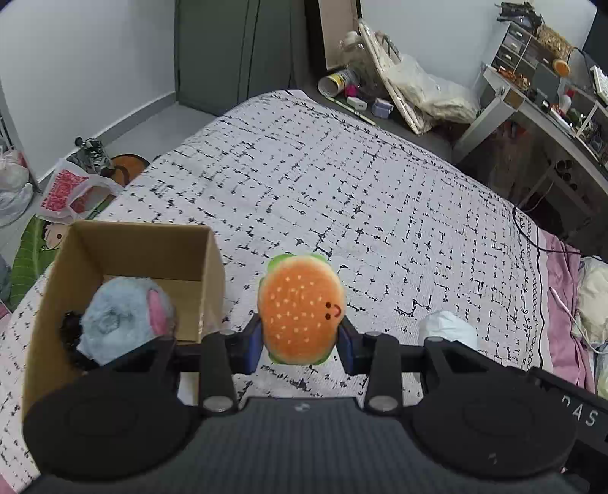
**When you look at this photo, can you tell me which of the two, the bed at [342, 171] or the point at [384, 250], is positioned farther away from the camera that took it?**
the bed at [342, 171]

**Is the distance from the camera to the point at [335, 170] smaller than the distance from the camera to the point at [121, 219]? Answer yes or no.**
no

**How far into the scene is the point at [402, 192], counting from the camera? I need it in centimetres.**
44.4 cm

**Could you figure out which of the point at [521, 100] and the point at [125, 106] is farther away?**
the point at [125, 106]

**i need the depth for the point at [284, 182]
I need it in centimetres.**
41.2 cm

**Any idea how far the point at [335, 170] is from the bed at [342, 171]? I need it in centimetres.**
1.2 cm

